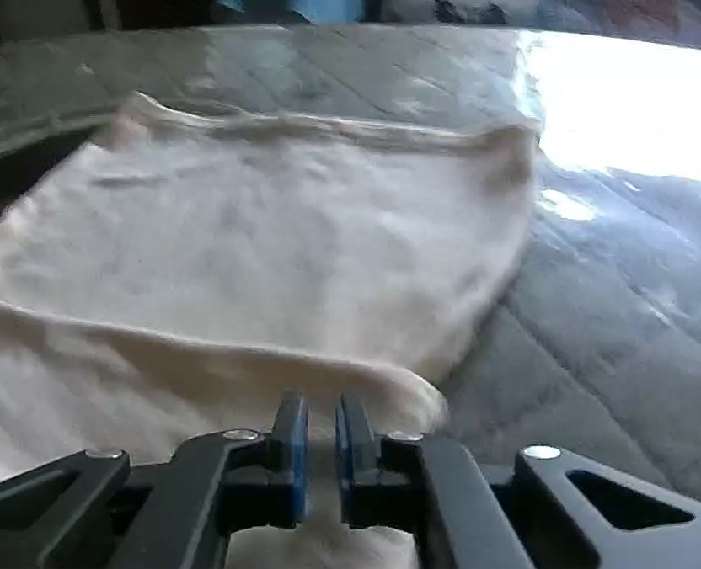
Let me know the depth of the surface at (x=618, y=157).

12.9 in

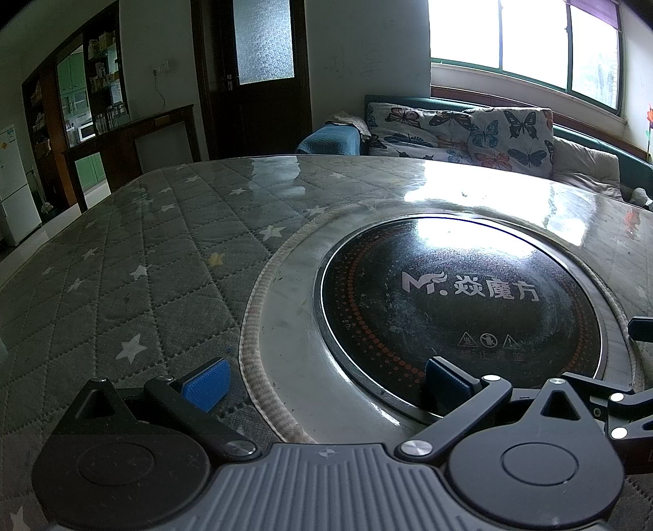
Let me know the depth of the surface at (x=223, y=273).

9.3 in

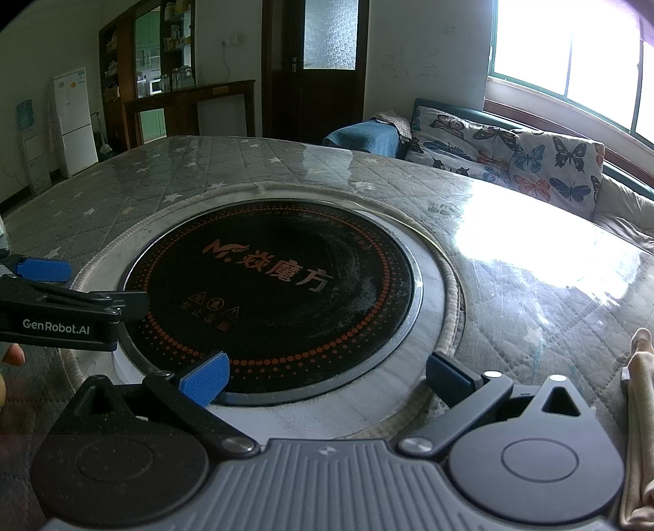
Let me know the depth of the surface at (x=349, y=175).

15.3 in

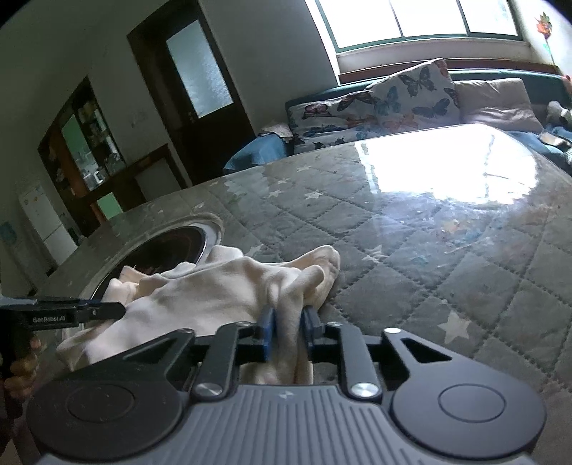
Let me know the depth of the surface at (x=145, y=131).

91.9 in

